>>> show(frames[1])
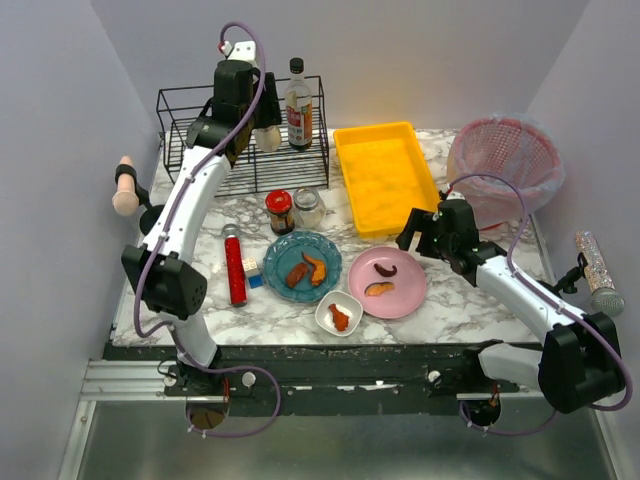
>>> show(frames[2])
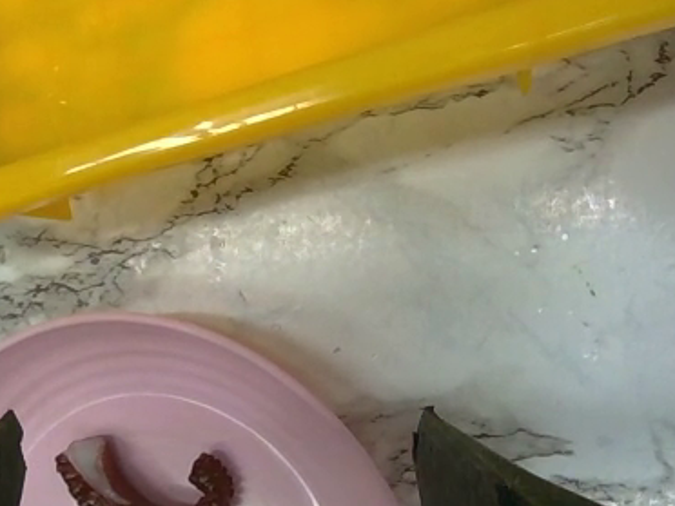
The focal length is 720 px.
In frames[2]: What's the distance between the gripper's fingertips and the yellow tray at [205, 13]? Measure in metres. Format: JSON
{"answer_m": 0.152}
